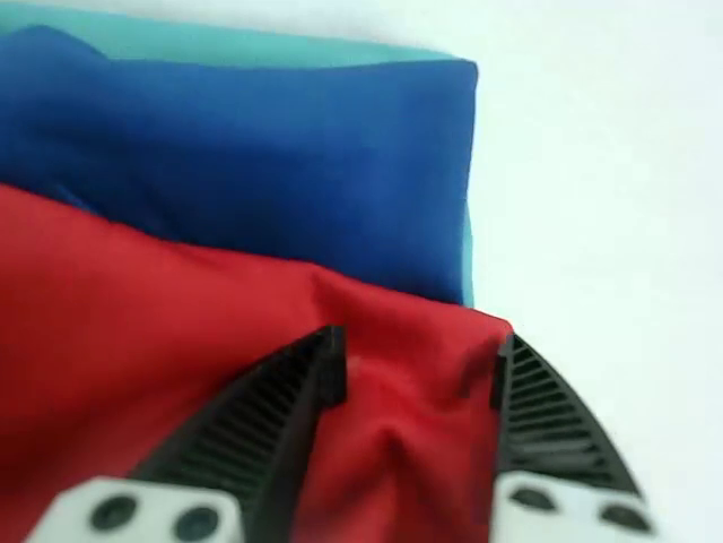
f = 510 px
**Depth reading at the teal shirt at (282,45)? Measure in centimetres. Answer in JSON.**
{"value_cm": 13.9}

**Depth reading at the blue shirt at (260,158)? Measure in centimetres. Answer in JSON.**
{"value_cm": 12.5}

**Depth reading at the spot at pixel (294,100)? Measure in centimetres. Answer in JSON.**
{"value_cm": 12.6}

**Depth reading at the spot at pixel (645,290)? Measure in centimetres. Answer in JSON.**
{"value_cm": 17.9}

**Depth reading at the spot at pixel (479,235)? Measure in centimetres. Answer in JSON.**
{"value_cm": 16.5}

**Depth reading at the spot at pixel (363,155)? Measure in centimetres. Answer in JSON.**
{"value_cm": 13.2}

